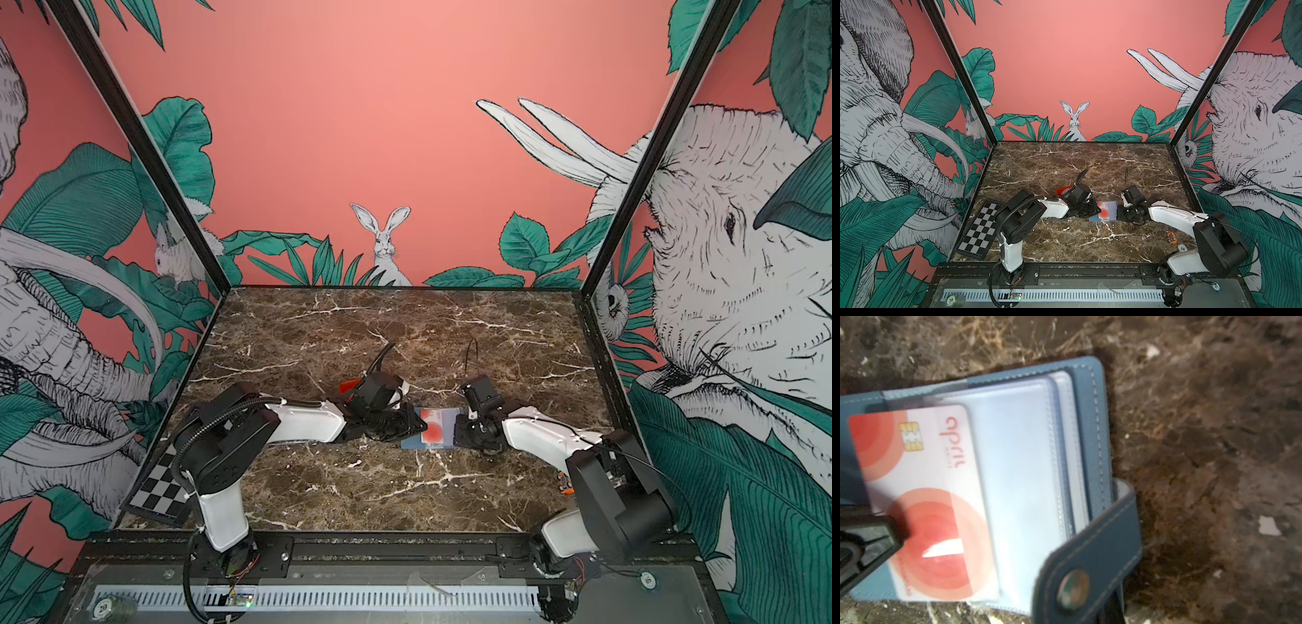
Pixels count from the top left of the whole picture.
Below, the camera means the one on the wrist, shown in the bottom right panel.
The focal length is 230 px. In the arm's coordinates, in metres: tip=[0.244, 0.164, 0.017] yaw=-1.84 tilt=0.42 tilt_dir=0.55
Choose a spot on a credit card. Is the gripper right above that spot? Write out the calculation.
Credit card: pixel (925, 494)
Going straight down, the gripper lands at: (1098, 577)
Error right in the image ≈ -0.074 m
Error up in the image ≈ 0.035 m
Image right, in the arm's axes = (cos(yaw), sin(yaw)) = (cos(-1.84), sin(-1.84)) = (-0.266, -0.964)
Image up, in the arm's axes = (-sin(yaw), cos(yaw)) = (0.964, -0.266)
Move = error right × image right + error up × image up = -0.074 × (-0.266, -0.964) + 0.035 × (0.964, -0.266) = (0.053, 0.062) m
Target = tip + move = (0.244, 0.164) + (0.053, 0.062) = (0.297, 0.226) m
Length of the move = √(0.053² + 0.062²) = 0.082 m
Lined up (within 0.02 m)? 0.082 ≥ 0.02, so no
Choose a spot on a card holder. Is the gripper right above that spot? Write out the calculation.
Card holder: pixel (1089, 406)
Going straight down, the gripper lands at: (1098, 577)
Error right in the image ≈ 0.000 m
Error up in the image ≈ 0.069 m
Image right, in the arm's axes = (cos(yaw), sin(yaw)) = (cos(-1.84), sin(-1.84)) = (-0.266, -0.964)
Image up, in the arm's axes = (-sin(yaw), cos(yaw)) = (0.964, -0.266)
Move = error right × image right + error up × image up = 0.000 × (-0.266, -0.964) + 0.069 × (0.964, -0.266) = (0.067, -0.018) m
Target = tip + move = (0.244, 0.164) + (0.067, -0.018) = (0.311, 0.146) m
Length of the move = √(0.067² + (-0.018)²) = 0.069 m
Lined up (within 0.02 m)? 0.069 ≥ 0.02, so no
